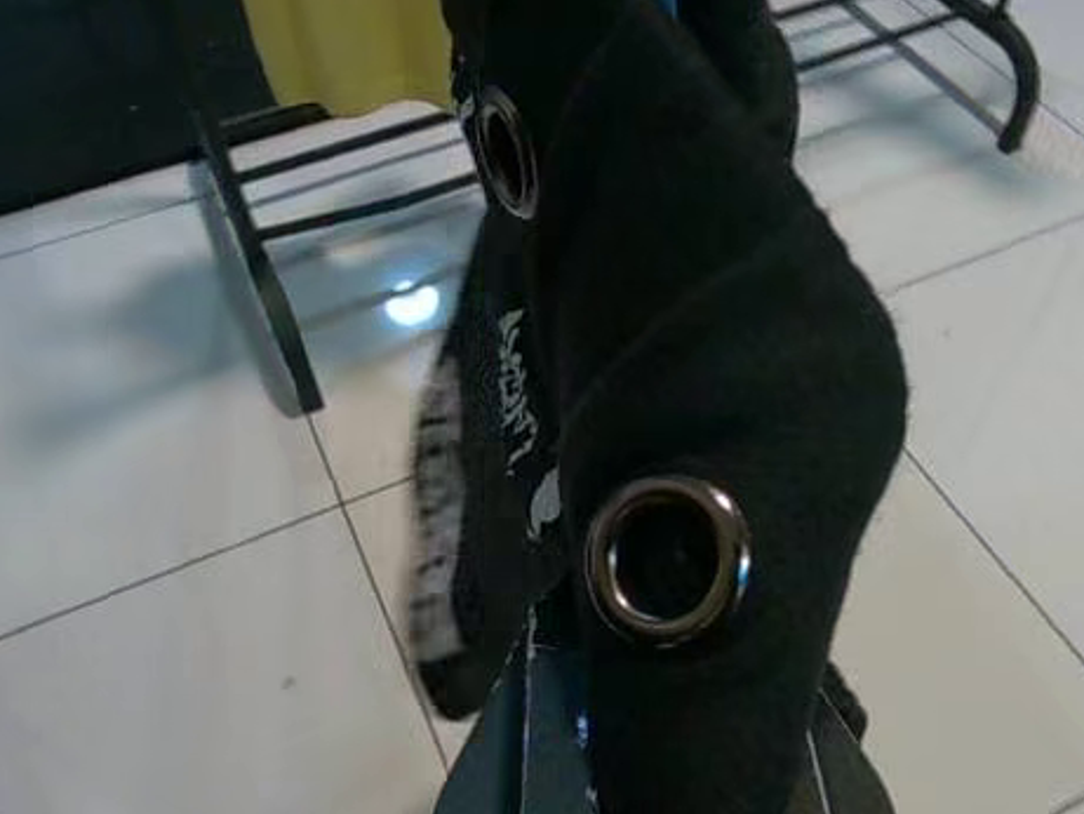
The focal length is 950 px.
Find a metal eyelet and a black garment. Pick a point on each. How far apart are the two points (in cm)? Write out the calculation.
Metal eyelet: at (687, 523), depth ≈ 6.6 cm
Black garment: at (678, 318), depth ≈ 7.0 cm
Gap in the image plane ≈ 1.5 cm
Depth gap = 7.0 − 6.6 = 0.4 cm
Distance = √(gap in the image plane² + depth gap²) = √(1.5² + 0.4²) = 1.6 cm
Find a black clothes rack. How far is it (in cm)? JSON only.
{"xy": [217, 135], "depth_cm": 91.3}
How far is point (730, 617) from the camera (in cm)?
6.4
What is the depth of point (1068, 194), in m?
1.09
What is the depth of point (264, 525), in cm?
87.9
